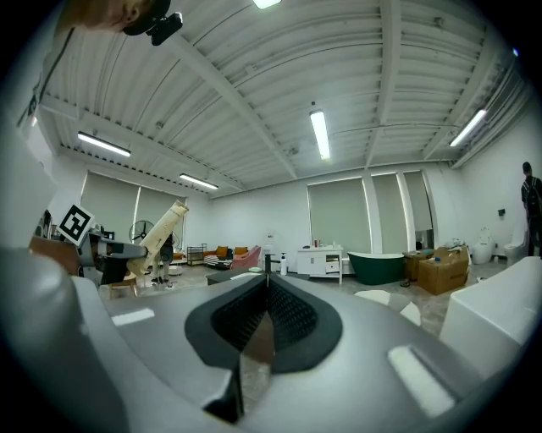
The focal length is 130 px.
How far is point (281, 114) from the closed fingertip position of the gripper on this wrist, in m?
2.38

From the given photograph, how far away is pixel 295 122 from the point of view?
6.354 ft

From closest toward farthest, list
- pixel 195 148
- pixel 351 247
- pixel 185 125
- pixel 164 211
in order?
pixel 185 125 < pixel 195 148 < pixel 351 247 < pixel 164 211

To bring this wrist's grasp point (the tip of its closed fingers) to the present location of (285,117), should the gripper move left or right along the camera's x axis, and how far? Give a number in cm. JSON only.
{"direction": "right", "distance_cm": 27.5}

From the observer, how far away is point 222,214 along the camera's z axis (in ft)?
16.64

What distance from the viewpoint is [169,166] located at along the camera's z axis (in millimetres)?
3007

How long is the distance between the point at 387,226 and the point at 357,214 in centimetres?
88.2

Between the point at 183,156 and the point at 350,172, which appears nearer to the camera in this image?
the point at 183,156

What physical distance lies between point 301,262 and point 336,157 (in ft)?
9.35

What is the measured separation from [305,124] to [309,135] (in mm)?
320

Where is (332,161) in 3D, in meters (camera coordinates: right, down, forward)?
(1.732, -1.463, 3.200)

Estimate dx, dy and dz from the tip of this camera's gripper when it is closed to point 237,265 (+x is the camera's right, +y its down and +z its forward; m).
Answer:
(-0.776, 1.195, 2.825)

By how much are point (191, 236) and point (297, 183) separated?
178.90 inches

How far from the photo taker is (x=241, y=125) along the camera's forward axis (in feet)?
6.56

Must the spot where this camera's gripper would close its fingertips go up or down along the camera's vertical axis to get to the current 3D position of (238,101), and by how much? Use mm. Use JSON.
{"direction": "up", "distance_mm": 1515}

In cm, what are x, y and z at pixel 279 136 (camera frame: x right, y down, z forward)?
(19.8, -154.7, 230.1)

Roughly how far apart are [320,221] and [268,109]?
9.793 feet

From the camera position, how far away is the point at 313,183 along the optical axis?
3737 millimetres

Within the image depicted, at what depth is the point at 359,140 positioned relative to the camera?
2.27 meters

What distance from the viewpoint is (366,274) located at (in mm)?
2197

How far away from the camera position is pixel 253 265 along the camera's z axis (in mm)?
3014

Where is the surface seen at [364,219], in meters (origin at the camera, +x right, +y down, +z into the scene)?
(2.567, 0.132, 3.014)

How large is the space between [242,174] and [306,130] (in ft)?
7.81

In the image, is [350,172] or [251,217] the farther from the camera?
[251,217]

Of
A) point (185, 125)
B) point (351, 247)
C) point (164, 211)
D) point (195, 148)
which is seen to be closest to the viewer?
point (185, 125)

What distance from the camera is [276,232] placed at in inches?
154.67
